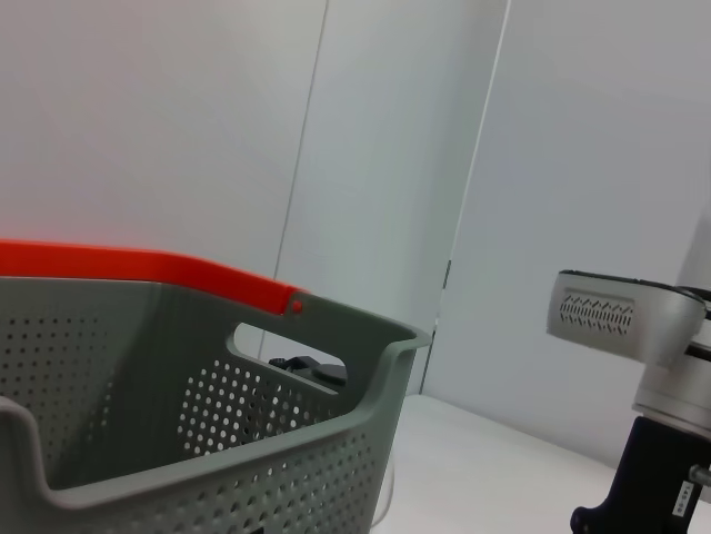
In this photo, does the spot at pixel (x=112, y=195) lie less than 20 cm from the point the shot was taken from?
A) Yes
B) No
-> B
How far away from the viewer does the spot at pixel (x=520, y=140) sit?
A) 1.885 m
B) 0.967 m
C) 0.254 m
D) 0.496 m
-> B
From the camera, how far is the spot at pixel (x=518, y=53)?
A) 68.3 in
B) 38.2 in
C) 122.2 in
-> B
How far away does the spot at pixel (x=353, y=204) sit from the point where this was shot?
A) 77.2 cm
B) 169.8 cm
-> A
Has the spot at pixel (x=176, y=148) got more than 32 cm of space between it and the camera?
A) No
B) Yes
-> B
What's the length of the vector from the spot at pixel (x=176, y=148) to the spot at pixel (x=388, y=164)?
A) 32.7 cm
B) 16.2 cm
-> A
